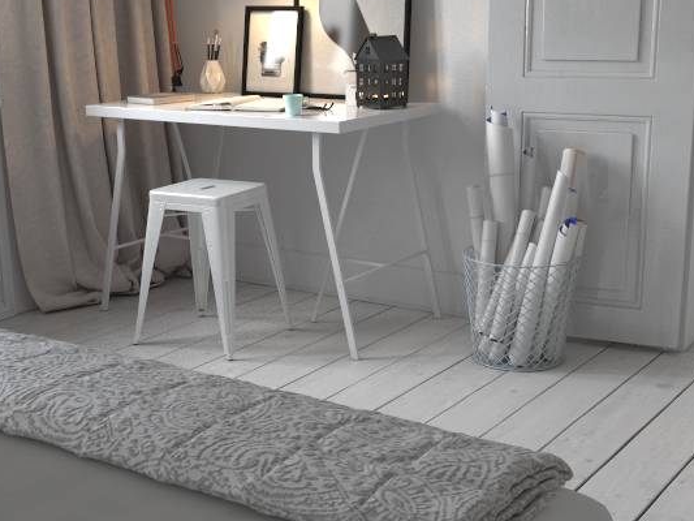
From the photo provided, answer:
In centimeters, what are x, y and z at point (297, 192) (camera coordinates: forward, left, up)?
(456, 19, 27)

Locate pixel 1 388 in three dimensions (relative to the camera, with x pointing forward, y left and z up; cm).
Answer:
(172, 52, -19)

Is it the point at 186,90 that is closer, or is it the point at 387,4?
the point at 387,4

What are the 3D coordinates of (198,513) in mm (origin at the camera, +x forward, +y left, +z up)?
(1430, 186, -317)

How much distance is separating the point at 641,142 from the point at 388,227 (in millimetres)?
1051

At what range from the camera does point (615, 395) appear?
11.2 feet

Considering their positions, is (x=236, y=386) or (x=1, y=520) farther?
(x=236, y=386)

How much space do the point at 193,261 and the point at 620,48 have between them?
5.40ft

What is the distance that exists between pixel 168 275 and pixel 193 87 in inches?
30.8

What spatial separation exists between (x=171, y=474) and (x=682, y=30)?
2.62 meters

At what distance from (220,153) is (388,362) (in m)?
1.34

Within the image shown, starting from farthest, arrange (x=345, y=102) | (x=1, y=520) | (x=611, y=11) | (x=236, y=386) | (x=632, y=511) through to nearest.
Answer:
(x=345, y=102)
(x=611, y=11)
(x=632, y=511)
(x=236, y=386)
(x=1, y=520)

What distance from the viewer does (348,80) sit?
167 inches

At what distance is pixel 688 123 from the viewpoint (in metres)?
3.62

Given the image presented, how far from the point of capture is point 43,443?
5.36ft

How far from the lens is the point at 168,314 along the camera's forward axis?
4.31m

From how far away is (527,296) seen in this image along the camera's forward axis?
3624 millimetres

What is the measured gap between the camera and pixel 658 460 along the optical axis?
9.70ft

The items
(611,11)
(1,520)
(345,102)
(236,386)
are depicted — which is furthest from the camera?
(345,102)

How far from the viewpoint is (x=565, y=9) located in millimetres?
3694

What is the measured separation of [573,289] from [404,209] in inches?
34.3

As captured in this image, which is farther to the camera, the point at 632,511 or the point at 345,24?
the point at 345,24

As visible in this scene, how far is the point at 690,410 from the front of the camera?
3297 millimetres
